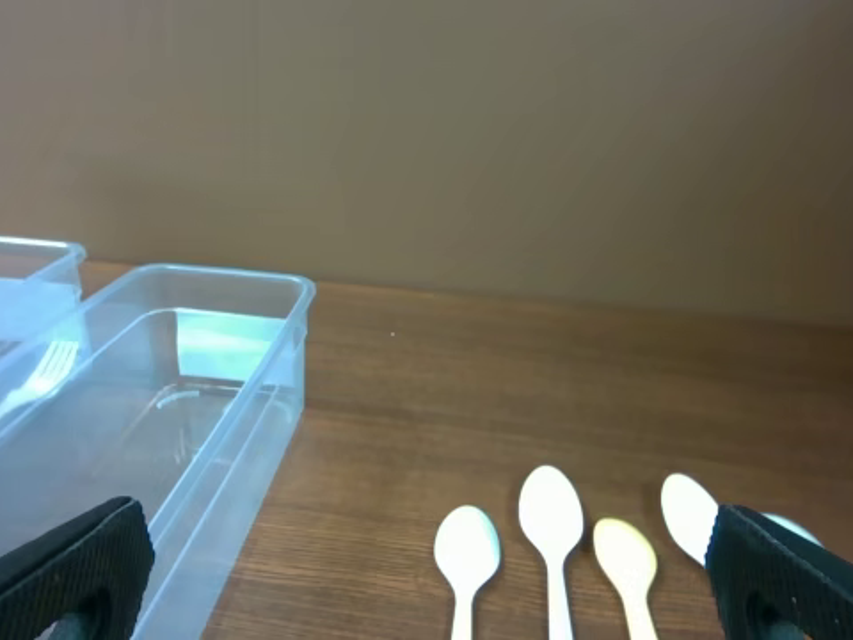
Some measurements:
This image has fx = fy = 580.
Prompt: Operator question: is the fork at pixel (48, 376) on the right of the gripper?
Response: Nope.

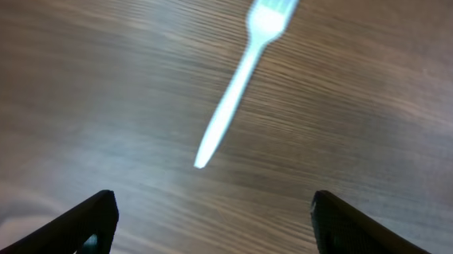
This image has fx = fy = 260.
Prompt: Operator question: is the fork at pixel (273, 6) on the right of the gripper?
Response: Yep.

